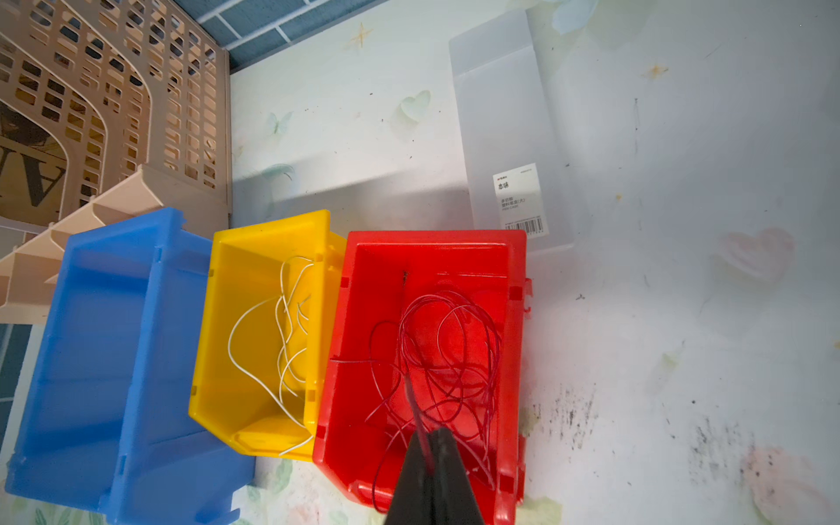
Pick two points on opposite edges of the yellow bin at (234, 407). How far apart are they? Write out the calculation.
Actual span ≈ 19.0 cm
Opposite edges: (249, 454), (283, 219)
Span in pixels = √((283 − 249)² + (454 − 219)²) = 237 px
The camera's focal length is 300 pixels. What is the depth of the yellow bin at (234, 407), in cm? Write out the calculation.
Distance from the camera = focal length × actual span / span in pixels = 300 × 19.0 / 237 = 24.1 cm
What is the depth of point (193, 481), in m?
0.233
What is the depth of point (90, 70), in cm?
35.8
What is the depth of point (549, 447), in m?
0.209
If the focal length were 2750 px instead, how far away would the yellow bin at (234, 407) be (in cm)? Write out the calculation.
Distance from the camera = focal length × actual span / span in pixels = 2750 × 19.0 / 237 = 220.5 cm
